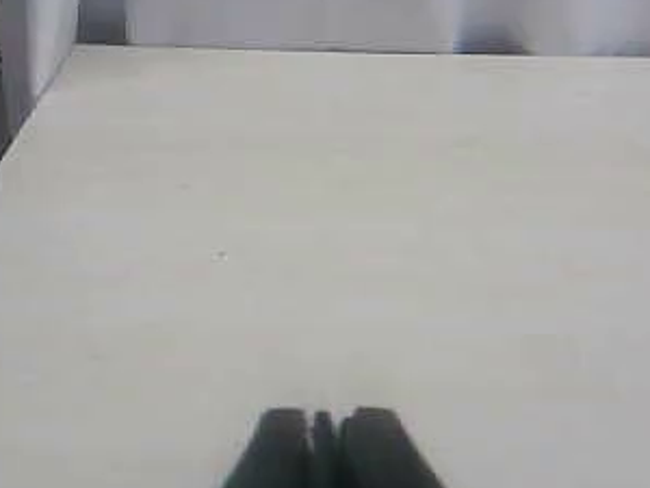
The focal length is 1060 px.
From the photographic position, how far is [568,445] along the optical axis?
38.0 centimetres

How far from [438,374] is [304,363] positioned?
5.4 cm

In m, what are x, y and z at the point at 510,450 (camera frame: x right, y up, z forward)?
(0.066, -0.074, 0.379)

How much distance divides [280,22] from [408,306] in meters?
0.282

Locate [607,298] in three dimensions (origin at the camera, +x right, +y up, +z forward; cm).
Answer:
(12.1, -2.3, 45.4)

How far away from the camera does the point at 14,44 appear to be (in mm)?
651

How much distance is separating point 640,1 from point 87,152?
0.341 meters

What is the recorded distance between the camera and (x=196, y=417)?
1.320 feet

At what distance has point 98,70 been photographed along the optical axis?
2.189ft

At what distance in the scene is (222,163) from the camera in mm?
567

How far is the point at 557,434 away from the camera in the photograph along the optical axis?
1.262 ft

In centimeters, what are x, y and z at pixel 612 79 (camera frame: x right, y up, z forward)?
(17.2, 9.8, 63.6)

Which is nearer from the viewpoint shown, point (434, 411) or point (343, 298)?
point (434, 411)

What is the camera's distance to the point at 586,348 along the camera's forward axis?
426 millimetres

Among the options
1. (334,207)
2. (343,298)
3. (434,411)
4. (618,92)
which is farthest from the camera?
(618,92)

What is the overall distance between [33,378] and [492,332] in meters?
0.186

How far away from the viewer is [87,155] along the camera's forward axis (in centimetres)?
58.1

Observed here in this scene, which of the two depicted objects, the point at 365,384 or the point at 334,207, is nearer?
the point at 365,384

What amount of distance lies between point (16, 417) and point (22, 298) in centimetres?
7.8

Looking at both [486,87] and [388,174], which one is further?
[486,87]

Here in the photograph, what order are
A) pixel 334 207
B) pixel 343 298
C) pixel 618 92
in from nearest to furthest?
pixel 343 298 → pixel 334 207 → pixel 618 92

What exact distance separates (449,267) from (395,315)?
44mm

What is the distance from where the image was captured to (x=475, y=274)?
0.474 meters
